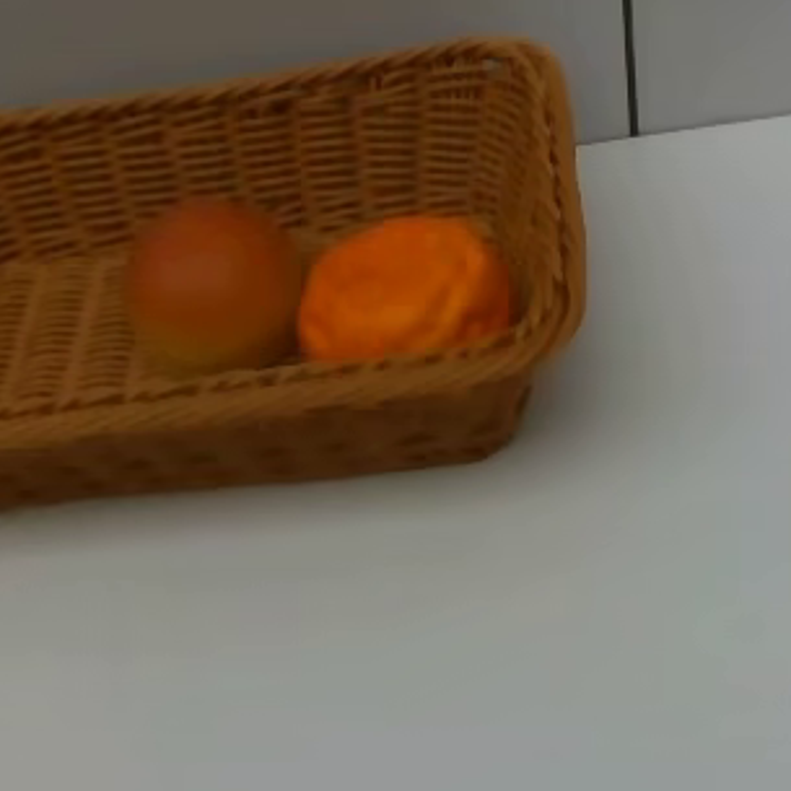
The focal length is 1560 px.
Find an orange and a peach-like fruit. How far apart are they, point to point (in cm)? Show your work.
Orange: pixel (408, 286), depth: about 51.5 cm
Peach-like fruit: pixel (208, 283), depth: about 55.2 cm
Difference in the image plane: about 7.0 cm
Depth difference = 55.2 - 51.5 = 3.7 cm
Straight-line distance = sqrt(difference in the image plane^2 + depth difference^2) = sqrt(7.0^2 + 3.7^2) = 7.9 cm
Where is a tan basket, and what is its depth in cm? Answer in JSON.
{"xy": [154, 439], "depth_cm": 51.3}
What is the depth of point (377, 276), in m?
0.523
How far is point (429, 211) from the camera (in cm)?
64.0
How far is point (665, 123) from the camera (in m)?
0.659
